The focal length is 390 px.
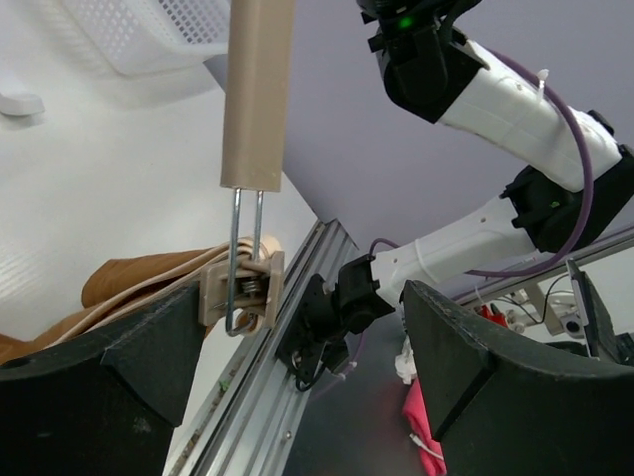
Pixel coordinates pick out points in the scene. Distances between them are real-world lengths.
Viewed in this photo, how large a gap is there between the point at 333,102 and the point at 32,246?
556mm

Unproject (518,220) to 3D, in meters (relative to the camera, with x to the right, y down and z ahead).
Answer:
(0.222, -0.019, 0.427)

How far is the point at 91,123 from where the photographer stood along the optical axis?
0.457m

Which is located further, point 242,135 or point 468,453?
point 242,135

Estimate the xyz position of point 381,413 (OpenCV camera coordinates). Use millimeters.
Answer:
(111, 303, 666)

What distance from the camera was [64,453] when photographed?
0.235ft

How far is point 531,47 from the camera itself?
623 millimetres

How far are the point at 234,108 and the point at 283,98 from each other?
0.018 m

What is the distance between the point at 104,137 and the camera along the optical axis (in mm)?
463

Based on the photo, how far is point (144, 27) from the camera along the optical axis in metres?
0.454

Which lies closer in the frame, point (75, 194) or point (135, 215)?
point (75, 194)

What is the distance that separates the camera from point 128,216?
440 millimetres

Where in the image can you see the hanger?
(258, 88)

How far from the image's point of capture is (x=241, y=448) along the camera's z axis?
0.418 meters

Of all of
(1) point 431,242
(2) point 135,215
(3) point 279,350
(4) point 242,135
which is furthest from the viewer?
(3) point 279,350

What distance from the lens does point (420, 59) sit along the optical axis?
282mm

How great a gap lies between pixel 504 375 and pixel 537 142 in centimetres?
34.0

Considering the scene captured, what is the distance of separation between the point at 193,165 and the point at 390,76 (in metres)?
0.364
